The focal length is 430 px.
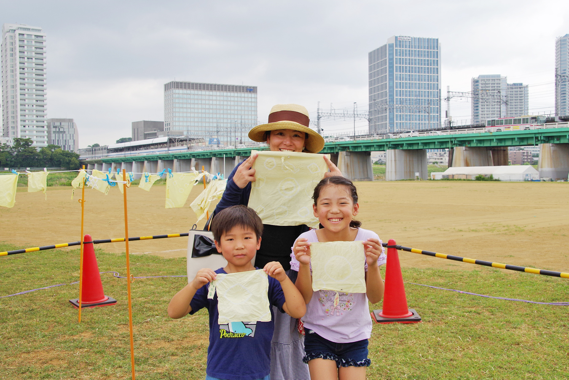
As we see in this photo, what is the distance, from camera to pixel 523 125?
47375mm

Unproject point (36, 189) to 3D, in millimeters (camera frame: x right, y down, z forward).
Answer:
(-4370, -4, 7559)

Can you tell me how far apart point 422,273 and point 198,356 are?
5.78m

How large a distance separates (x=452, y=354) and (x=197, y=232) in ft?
11.4

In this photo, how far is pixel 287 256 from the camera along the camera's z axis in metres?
2.85

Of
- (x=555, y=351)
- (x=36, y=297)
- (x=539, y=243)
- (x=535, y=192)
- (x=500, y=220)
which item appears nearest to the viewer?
(x=555, y=351)

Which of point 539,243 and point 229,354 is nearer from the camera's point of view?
point 229,354

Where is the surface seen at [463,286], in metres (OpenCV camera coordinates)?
(3.33, 1.80, 7.97)

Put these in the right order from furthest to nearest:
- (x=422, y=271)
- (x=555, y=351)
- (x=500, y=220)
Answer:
1. (x=500, y=220)
2. (x=422, y=271)
3. (x=555, y=351)

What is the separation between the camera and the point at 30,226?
731 inches

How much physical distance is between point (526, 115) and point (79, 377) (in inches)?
2529

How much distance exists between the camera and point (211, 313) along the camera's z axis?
8.29 ft

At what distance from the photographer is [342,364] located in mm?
2549

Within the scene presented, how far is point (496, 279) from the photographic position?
27.9 ft

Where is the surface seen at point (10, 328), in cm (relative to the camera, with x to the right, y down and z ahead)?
(-364, 184, 570)

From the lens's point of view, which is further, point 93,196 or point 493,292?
point 93,196

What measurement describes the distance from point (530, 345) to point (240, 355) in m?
4.21

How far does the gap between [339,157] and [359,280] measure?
63.5 m

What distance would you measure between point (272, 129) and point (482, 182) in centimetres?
4235

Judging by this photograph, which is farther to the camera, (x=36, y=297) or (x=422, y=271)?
(x=422, y=271)

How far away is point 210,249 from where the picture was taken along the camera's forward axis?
279cm

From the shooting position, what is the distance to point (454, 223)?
18.0 m

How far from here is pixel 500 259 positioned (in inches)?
427
